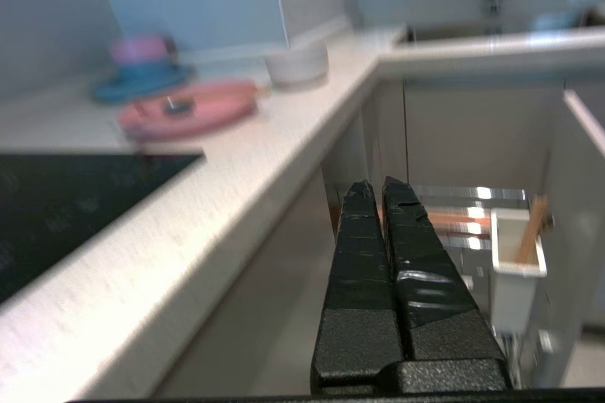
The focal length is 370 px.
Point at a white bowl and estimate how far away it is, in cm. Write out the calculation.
Location: (297, 66)
Edge pixels: (268, 71), (327, 60)
Span in pixels = sqrt((327 - 268)**2 + (71 - 60)**2) = 60 px
Real span ~ 10.2 cm
Distance from the camera = focal length * real span / span in pixels = 370 * 10.2 / 60 = 62.9 cm
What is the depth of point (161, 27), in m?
0.815
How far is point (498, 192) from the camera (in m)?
0.845
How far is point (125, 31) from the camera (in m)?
0.850
